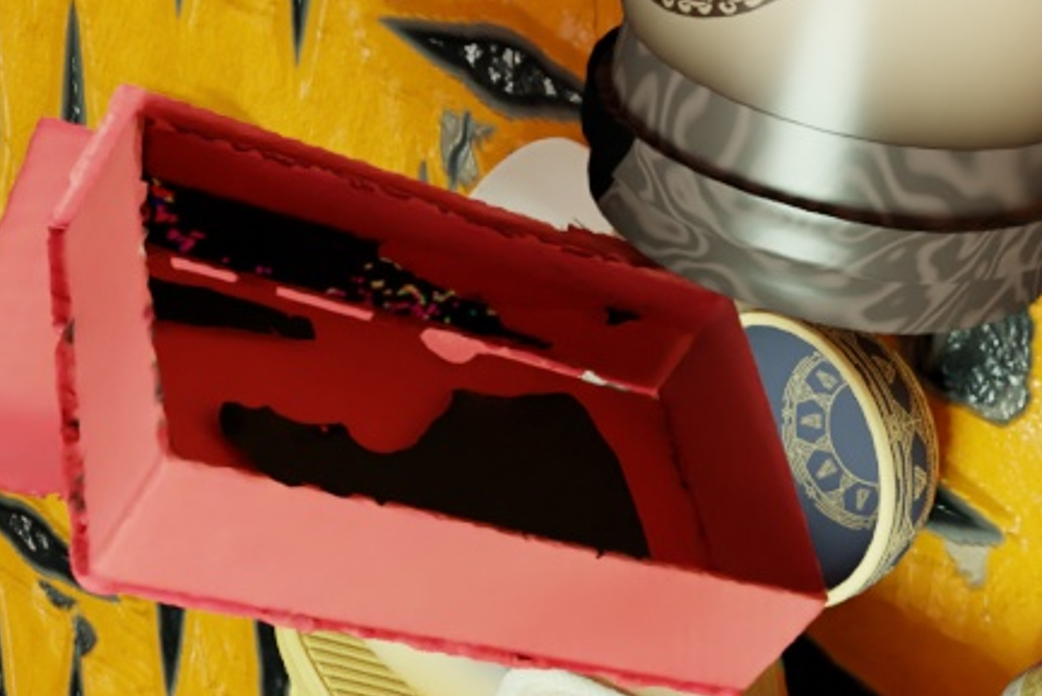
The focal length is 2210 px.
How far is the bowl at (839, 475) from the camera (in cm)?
83.3
